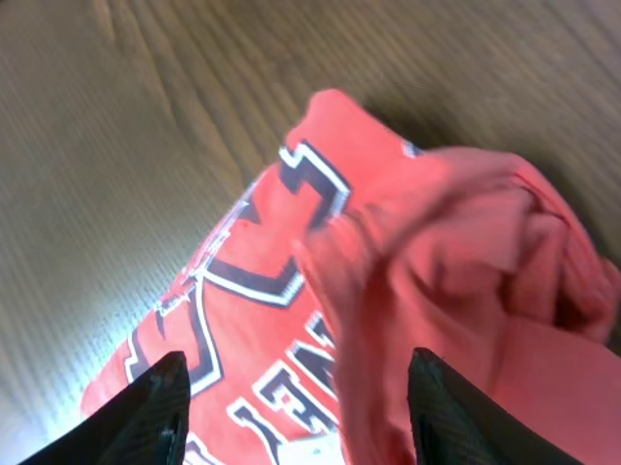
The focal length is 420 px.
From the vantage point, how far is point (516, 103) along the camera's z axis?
227 millimetres

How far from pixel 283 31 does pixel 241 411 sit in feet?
0.697

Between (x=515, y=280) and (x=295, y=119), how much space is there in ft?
0.479

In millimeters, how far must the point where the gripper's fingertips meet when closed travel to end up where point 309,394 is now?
73

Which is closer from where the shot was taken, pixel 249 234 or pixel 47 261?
pixel 249 234

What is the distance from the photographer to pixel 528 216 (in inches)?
6.48

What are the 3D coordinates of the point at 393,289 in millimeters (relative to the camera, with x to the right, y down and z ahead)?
(28, 19, 141)

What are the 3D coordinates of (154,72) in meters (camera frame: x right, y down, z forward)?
(-0.099, -0.102, 0.263)

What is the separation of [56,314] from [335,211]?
0.655 feet

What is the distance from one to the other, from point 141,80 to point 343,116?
16.6cm

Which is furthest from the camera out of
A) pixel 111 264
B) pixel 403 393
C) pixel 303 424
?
pixel 111 264

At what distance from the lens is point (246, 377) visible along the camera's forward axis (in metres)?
0.170

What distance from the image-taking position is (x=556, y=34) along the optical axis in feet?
0.751

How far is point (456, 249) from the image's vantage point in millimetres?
145

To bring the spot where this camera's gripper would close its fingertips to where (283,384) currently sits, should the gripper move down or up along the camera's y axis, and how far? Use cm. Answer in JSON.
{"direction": "down", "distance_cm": 2.5}

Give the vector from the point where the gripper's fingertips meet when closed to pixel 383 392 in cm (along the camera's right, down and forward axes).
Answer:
(2.8, 2.0, 4.9)

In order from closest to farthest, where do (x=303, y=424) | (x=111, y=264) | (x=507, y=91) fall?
1. (x=303, y=424)
2. (x=507, y=91)
3. (x=111, y=264)

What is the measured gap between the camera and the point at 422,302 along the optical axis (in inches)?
5.52

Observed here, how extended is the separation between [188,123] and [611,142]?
0.233 meters

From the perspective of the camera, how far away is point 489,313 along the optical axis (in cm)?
15.5

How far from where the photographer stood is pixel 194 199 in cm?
24.7

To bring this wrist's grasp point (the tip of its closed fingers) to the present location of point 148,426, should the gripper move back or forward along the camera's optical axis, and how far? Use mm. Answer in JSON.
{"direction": "back", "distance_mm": 25}

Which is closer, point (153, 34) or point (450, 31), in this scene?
point (450, 31)

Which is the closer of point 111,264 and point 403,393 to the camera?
point 403,393

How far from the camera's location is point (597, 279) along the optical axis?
0.584ft

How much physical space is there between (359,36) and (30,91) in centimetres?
22.1

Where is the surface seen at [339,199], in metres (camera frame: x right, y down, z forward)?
(0.011, -0.012, 0.159)
